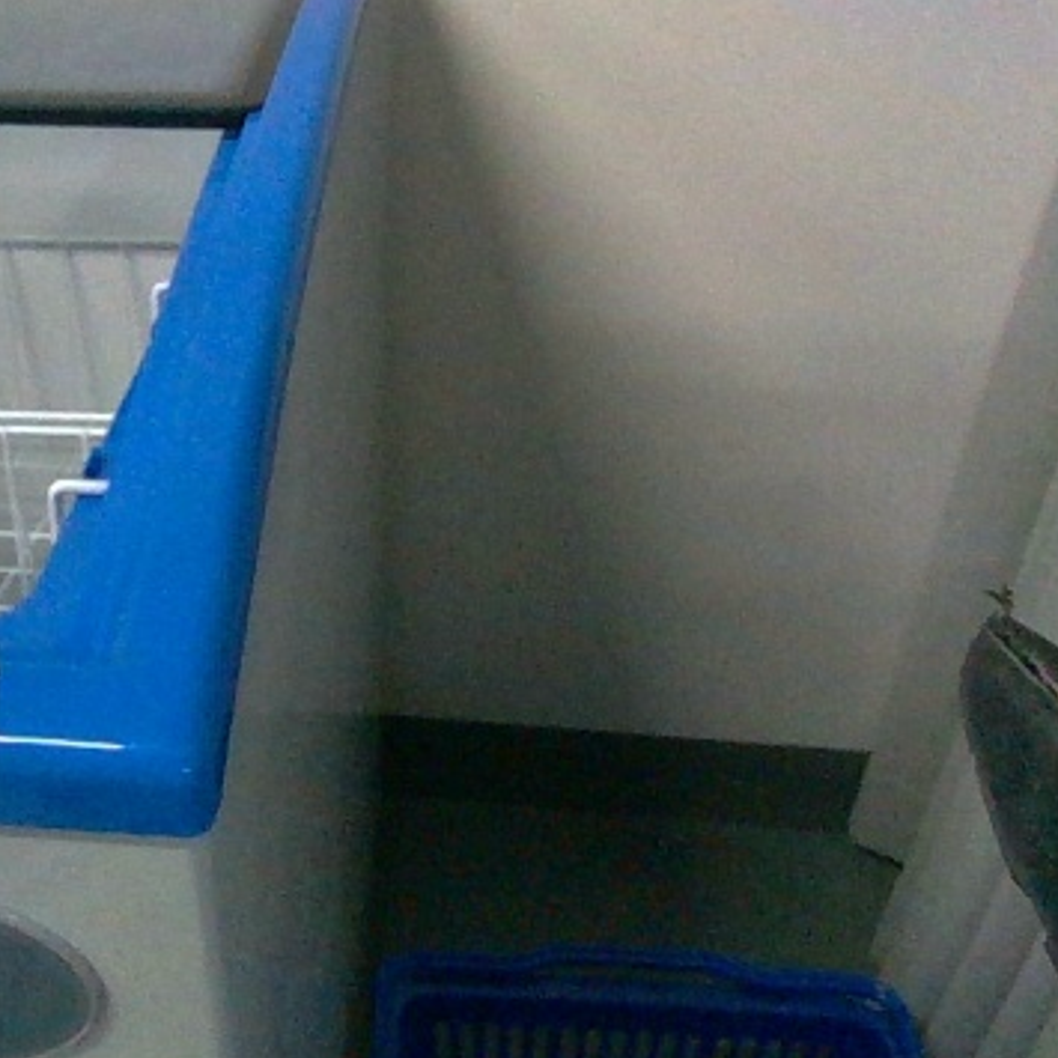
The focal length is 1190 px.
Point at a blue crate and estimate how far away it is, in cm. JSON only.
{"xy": [558, 1020], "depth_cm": 80.4}
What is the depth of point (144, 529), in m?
0.28
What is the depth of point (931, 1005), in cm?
83.3
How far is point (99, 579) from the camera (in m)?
0.27
